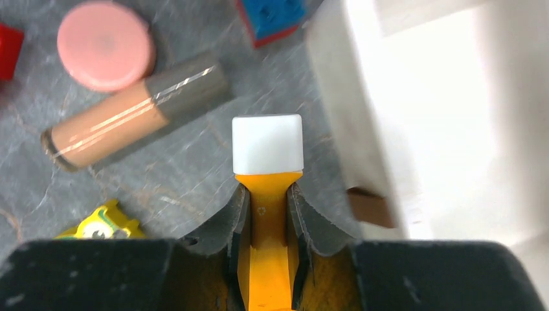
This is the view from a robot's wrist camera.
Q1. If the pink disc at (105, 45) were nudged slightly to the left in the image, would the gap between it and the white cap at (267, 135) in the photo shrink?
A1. no

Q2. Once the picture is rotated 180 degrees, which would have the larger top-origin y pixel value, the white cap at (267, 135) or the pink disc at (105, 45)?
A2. the pink disc

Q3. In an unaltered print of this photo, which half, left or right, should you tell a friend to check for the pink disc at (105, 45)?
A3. left

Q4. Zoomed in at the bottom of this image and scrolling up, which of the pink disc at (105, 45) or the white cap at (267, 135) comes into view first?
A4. the white cap

